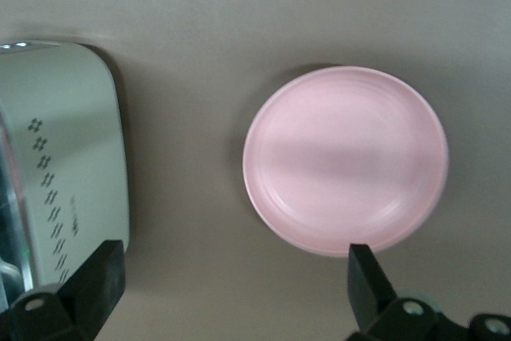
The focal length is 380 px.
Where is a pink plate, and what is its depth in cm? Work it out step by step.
Location: (346, 160)
Opposite edges: (245, 177), (446, 143)
Size in the image = sqrt((446 - 245)**2 + (177 - 143)**2) = 204 px
Real size ~ 20.4 cm
Depth = focal length * real size / size in the image = 380 * 20.4 / 204 = 38.0 cm
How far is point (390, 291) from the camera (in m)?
0.116
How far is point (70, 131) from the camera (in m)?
0.290
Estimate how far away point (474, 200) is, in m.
0.403
